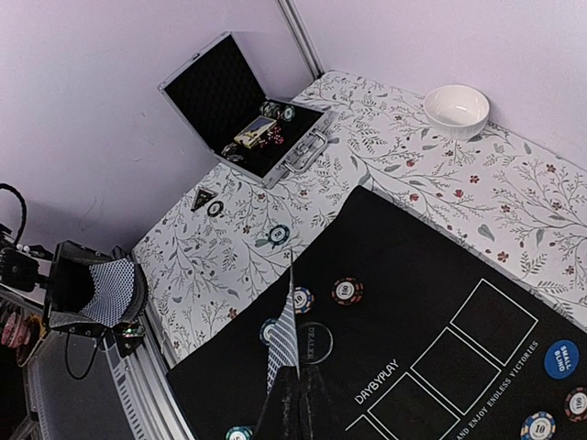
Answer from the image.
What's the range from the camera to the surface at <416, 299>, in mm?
I'd say 386 mm.
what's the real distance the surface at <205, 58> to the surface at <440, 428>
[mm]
roughly 758 mm
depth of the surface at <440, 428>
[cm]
About 28.7 cm.
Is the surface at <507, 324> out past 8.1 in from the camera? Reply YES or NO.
YES
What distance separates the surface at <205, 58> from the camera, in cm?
Roughly 58.9 cm.
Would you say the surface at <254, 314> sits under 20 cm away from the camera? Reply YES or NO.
NO
